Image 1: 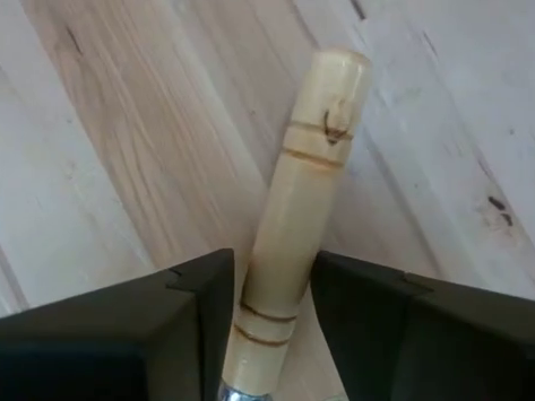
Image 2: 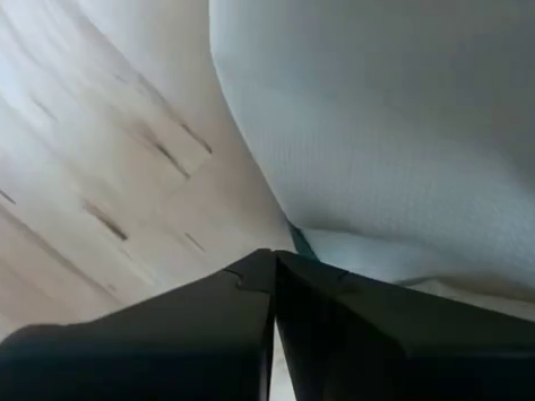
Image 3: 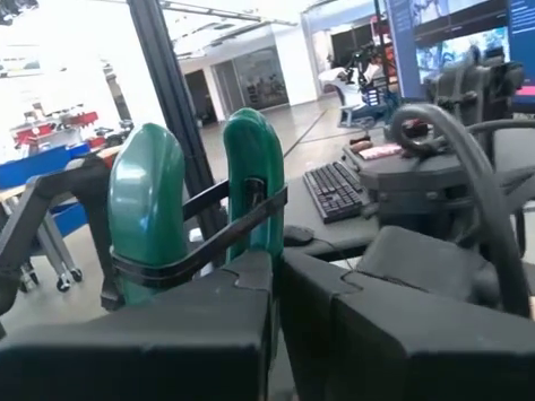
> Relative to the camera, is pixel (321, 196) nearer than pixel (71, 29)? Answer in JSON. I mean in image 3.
{"answer": true}
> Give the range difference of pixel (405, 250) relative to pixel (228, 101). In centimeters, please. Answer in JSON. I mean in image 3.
{"answer_cm": -504.1}
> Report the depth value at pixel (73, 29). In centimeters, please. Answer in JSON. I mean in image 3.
{"answer_cm": 420.1}
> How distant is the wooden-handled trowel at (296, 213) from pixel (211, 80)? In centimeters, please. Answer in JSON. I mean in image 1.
{"answer_cm": 5.1}
